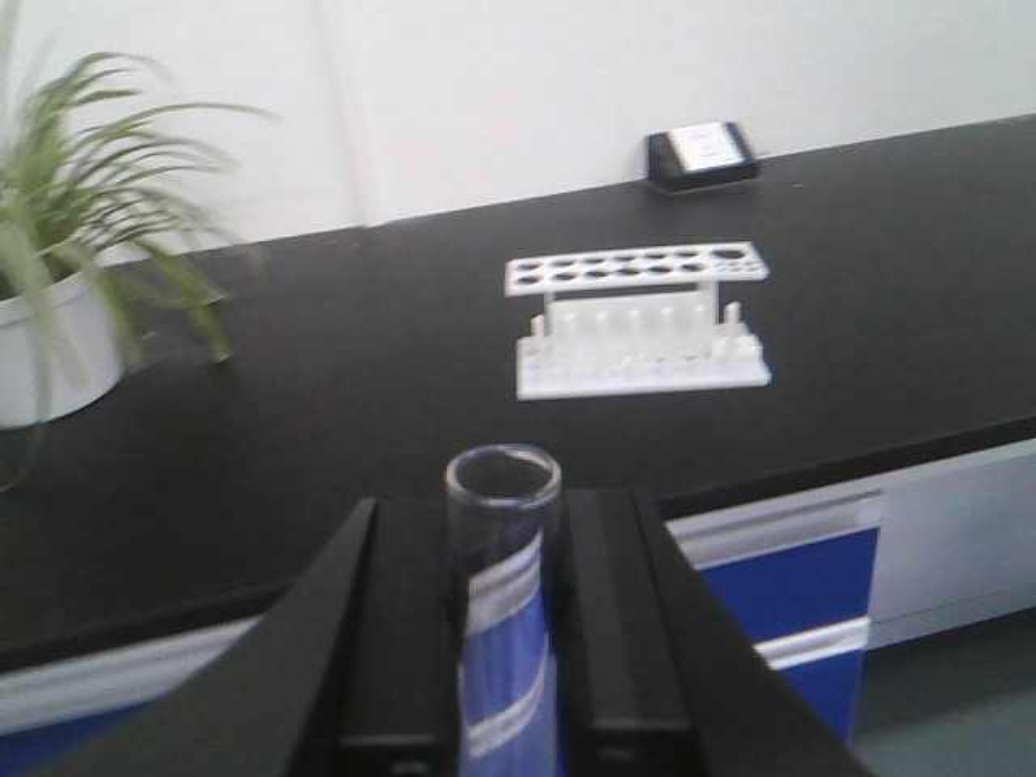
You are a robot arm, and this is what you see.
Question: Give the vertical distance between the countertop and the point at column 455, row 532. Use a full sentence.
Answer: Measured up from the countertop, the point at column 455, row 532 is at 12.1 inches.

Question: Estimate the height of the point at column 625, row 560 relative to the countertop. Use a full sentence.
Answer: Measured up from the countertop, the point at column 625, row 560 is at 12.1 inches.

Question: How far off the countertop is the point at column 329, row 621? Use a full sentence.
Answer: Relative to the countertop, the height of the point at column 329, row 621 is 12.4 inches.

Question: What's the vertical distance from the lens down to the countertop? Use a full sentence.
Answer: The lens's height over the countertop is 14.8 inches.

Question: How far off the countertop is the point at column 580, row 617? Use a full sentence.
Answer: Relative to the countertop, the height of the point at column 580, row 617 is 12.2 inches.

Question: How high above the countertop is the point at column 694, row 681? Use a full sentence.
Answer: The point at column 694, row 681 is 12.2 inches above the countertop.

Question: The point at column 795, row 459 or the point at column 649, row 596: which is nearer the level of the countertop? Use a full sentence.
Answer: Of the point at column 795, row 459 and the point at column 649, row 596, the point at column 795, row 459 is lower.

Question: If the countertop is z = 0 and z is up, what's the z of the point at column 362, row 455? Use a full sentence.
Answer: The point at column 362, row 455 is 0.0 inches above the countertop.

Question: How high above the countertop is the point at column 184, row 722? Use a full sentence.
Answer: Measured up from the countertop, the point at column 184, row 722 is at 12.6 inches.

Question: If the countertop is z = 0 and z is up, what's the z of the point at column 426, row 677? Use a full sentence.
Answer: Measured up from the countertop, the point at column 426, row 677 is at 12.2 inches.

